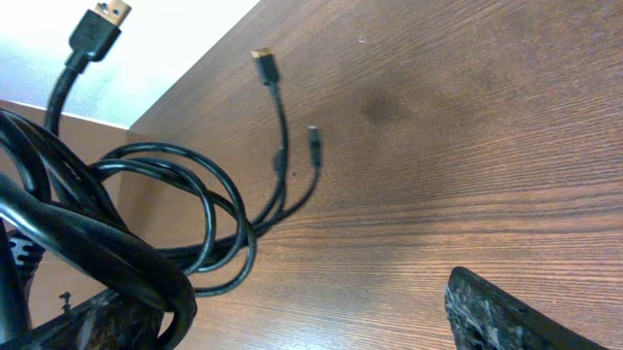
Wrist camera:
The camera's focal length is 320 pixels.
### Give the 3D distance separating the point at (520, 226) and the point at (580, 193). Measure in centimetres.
3.9

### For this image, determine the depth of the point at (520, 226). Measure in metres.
0.213

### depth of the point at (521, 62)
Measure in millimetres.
230

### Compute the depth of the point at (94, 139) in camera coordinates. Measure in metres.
0.945

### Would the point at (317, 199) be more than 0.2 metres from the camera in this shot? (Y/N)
Y.

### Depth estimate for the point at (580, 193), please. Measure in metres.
0.193

